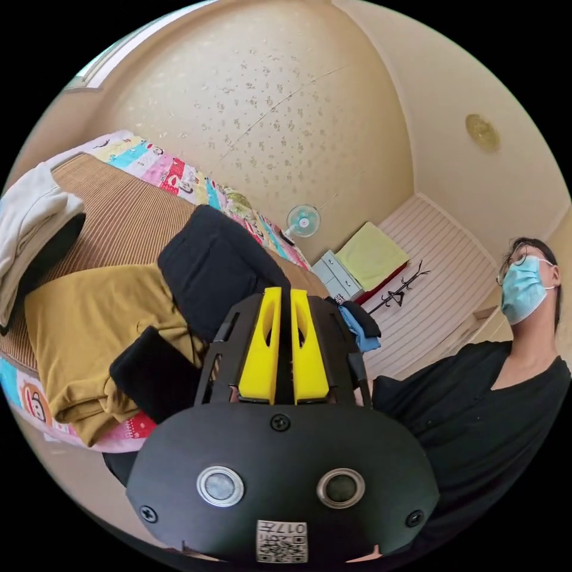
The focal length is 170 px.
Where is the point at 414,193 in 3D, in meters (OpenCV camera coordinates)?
(2.640, -2.048, 2.562)

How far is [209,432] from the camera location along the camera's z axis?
4.1 cm

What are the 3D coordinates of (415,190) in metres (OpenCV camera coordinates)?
(2.634, -2.096, 2.513)

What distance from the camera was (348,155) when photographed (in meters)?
1.655

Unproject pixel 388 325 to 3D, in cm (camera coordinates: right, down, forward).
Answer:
(176.7, 58.6, 263.6)

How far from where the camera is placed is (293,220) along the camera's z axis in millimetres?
1865

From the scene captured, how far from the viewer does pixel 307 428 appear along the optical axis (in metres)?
0.044

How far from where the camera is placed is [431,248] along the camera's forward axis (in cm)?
233.4

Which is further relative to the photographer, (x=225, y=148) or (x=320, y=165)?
(x=320, y=165)

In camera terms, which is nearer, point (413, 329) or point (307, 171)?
point (307, 171)

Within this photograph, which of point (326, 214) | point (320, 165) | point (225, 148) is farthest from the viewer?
point (326, 214)

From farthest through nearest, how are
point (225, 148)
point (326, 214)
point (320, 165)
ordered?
point (326, 214), point (320, 165), point (225, 148)

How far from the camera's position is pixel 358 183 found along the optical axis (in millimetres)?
2053

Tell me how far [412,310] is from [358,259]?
130.6 cm

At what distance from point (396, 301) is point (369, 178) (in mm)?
2047

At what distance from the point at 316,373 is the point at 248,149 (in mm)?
1908

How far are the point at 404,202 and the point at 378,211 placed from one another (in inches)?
32.52

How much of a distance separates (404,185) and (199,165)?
10.945ft

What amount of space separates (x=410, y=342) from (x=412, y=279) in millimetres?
1089

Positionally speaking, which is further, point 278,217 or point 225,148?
point 278,217

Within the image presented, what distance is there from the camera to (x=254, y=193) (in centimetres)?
166.6

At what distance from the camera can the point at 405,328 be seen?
2.469 m

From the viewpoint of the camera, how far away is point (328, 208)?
7.368 ft
